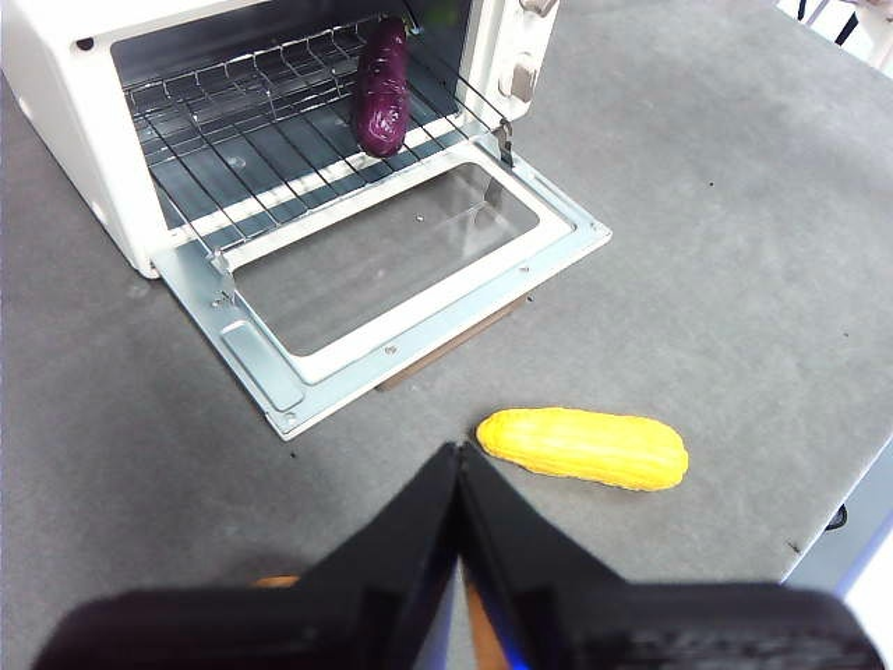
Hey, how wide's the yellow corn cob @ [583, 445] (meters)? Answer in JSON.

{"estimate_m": 0.043}

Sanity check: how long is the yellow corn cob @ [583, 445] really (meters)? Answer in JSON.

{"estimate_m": 0.138}

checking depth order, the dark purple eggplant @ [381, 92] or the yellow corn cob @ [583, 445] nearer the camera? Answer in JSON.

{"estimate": "yellow corn cob"}

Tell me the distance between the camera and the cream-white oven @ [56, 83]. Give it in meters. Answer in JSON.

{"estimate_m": 0.318}

